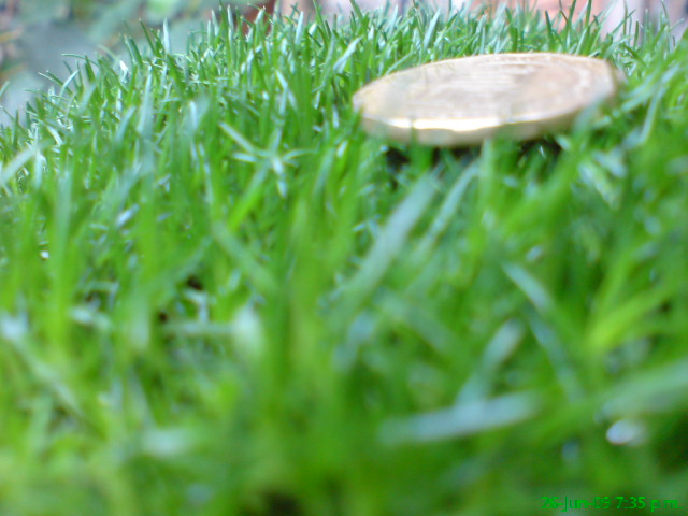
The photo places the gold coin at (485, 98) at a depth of 84 mm.
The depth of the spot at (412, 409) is 59 mm.
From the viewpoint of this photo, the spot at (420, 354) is 63 mm away.
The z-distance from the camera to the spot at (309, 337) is 58 mm.
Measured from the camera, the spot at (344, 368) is 58 mm away.
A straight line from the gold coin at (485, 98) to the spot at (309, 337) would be 36 mm long.
